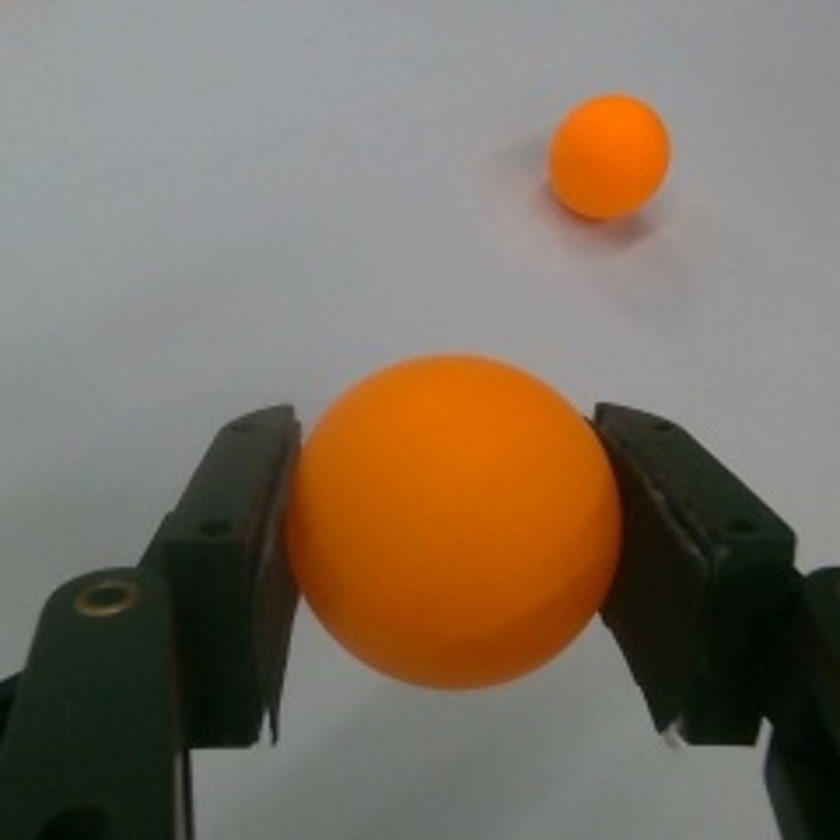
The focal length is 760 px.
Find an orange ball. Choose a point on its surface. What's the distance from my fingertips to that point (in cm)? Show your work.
Where the fingertips would meet: at (436, 470), depth ≈ 11.4 cm
Orange ball: at (610, 145), depth ≈ 24.3 cm
Forward = object depth - fingertip depth = 24.3 - 11.4 = 12.9 cm
Right of the fingertips ≈ 6.7 cm
Down from the fingertips ≈ -9.6 cm
Straight-line distance = √(forward² + right² + down²) = √(12.9² + 6.7² + (-9.6)²) = 17.4 cm
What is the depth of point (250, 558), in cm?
7.4
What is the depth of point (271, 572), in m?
0.082
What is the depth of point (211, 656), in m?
0.075
